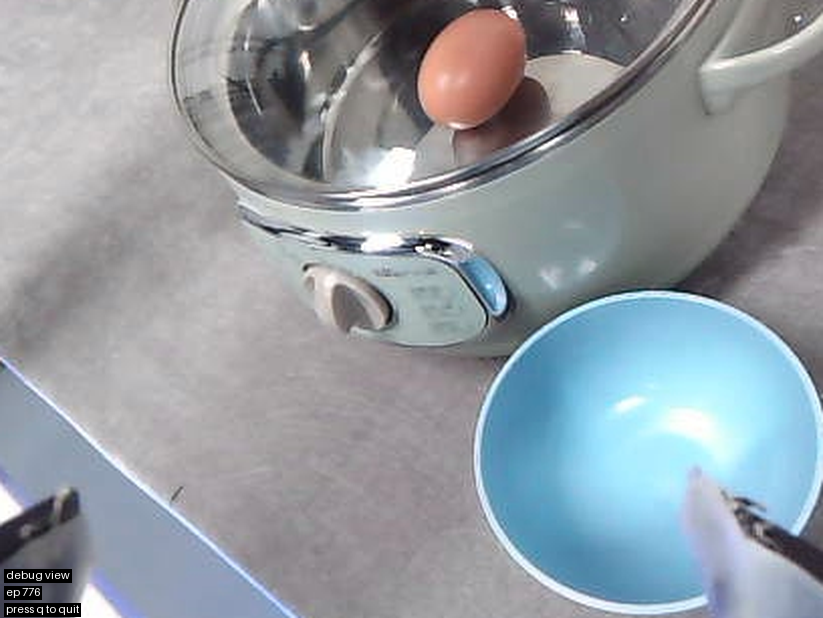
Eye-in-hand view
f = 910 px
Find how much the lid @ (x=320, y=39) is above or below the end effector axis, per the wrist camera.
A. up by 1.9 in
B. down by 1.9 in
A.
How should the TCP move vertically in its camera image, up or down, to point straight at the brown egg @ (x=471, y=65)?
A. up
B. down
A.
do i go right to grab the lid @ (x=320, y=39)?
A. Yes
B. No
B.
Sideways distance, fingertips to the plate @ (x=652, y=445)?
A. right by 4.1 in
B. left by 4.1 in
A.
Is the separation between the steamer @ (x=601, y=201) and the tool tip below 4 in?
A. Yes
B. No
B.
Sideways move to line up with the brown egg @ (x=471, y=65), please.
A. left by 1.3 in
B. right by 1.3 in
B.
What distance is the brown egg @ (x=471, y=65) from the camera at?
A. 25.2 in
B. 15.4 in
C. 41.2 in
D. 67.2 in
B.
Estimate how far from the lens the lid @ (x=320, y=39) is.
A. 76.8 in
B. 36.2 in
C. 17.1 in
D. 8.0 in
C.
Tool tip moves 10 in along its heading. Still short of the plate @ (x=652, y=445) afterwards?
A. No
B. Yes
A.
